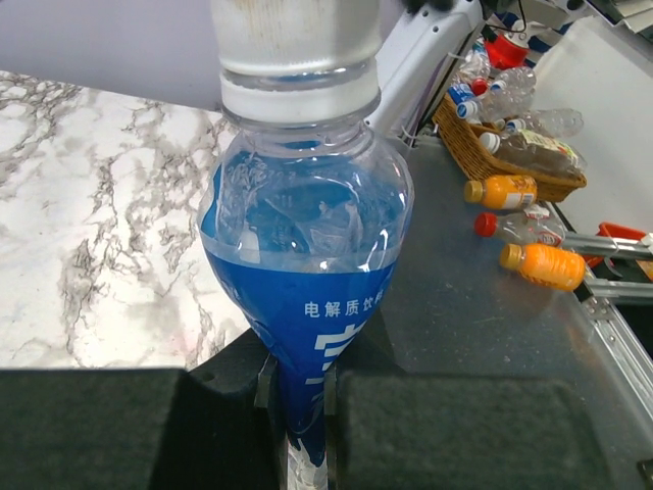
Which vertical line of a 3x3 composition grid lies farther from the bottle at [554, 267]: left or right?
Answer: left
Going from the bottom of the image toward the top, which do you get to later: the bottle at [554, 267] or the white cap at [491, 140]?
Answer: the white cap
